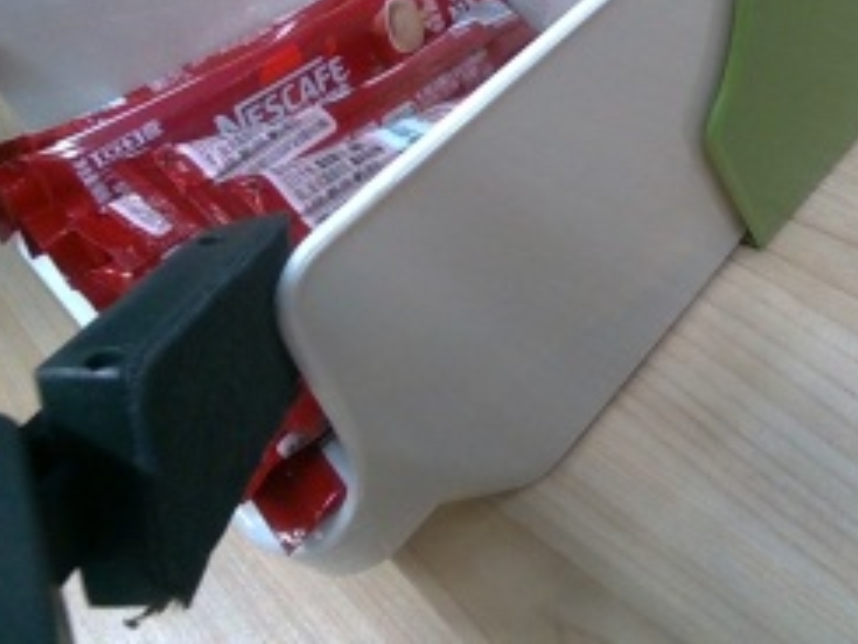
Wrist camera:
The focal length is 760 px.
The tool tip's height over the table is 3.4in.
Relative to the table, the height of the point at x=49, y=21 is 3.7in.
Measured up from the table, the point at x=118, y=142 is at 2.8in.
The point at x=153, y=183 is 2.5in above the table.
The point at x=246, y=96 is 2.7in above the table.
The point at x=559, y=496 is 0.0in above the table.
